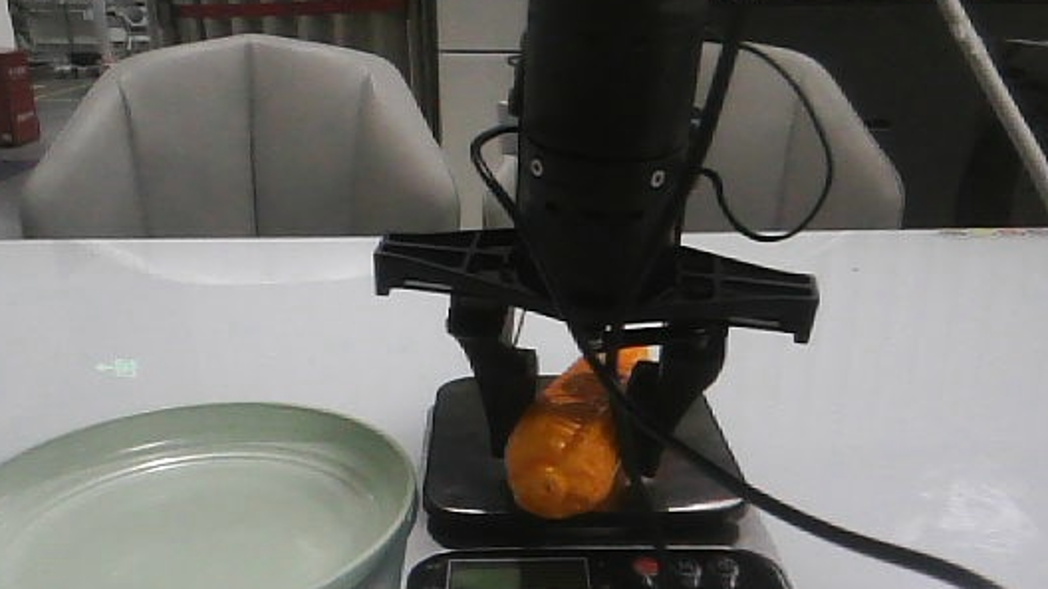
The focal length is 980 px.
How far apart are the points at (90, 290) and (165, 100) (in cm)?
46.6
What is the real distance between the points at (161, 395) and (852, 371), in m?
0.441
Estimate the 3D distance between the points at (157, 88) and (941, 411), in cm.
99.7
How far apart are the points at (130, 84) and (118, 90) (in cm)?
1.6
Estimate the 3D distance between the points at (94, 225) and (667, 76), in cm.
98.7
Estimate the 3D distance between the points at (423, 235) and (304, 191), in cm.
18.1
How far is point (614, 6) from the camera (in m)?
0.281
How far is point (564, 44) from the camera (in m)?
0.292
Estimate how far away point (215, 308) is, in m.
0.769
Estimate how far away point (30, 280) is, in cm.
85.0
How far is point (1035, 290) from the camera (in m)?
0.797
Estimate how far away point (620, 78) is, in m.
0.293
